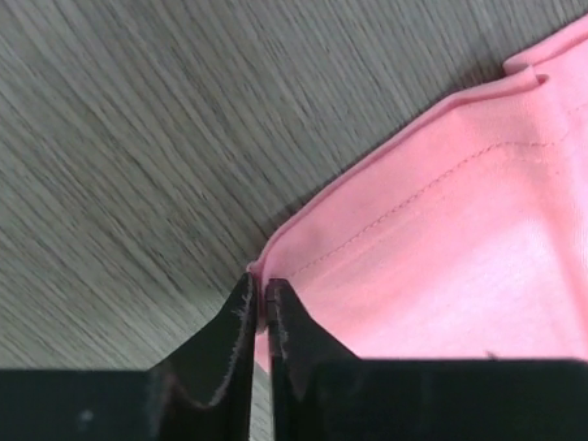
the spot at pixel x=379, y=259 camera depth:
0.157 meters
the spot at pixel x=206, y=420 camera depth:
0.044 meters
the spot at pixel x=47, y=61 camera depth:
0.118 meters
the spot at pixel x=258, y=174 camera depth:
0.139 meters
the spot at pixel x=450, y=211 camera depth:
0.156 meters
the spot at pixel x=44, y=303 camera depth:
0.139 meters
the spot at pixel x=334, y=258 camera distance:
0.154 meters
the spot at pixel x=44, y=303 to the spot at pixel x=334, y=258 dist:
0.084 meters
